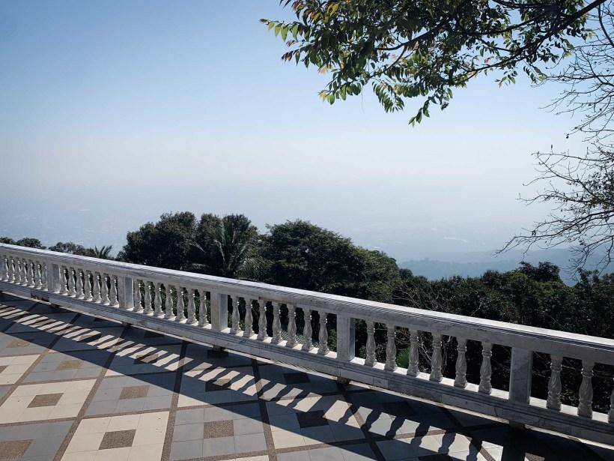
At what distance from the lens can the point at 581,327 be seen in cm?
964

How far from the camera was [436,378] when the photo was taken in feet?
12.0

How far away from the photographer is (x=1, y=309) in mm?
6586

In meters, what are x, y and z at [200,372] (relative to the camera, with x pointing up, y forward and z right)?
(-1.42, 4.39, -1.07)

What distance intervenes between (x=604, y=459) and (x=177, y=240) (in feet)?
109

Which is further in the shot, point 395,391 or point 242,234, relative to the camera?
point 242,234

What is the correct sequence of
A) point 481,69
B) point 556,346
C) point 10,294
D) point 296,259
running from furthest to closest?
point 296,259 > point 10,294 > point 481,69 > point 556,346

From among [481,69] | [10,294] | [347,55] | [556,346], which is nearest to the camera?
[556,346]

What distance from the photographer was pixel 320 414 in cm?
360

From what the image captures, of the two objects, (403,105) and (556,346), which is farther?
(403,105)

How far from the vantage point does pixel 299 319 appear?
845 inches

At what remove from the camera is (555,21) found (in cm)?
365

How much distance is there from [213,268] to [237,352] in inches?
970

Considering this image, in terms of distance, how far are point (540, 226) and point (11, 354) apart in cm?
587

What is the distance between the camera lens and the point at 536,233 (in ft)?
15.0

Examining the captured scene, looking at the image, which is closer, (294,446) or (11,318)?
(294,446)

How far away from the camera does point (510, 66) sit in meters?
4.64

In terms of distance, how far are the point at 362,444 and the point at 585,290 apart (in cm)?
953

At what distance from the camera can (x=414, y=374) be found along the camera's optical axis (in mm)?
3775

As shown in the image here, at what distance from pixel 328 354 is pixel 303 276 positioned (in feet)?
85.0

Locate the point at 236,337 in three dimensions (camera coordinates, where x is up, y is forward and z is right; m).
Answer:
(-1.16, 4.74, -0.77)

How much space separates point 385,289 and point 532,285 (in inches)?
182

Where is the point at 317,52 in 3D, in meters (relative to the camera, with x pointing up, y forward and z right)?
(1.42, 3.49, 0.08)
